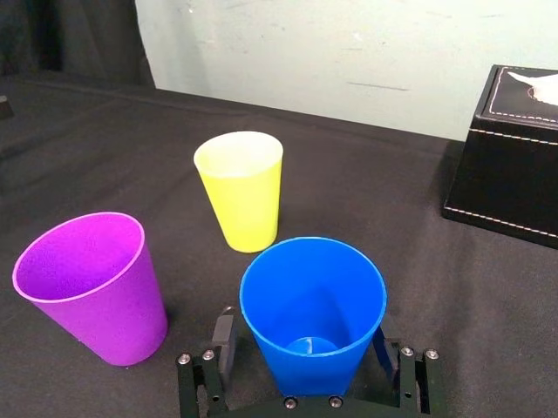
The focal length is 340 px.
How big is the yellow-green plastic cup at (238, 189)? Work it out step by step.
Actual span ≈ 9.5 cm
Edges: (238, 131), (238, 251)
Apparent span = 251 - 131 = 120 px
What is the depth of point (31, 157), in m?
0.432
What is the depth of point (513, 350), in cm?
20.8
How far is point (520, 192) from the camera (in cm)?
25.6
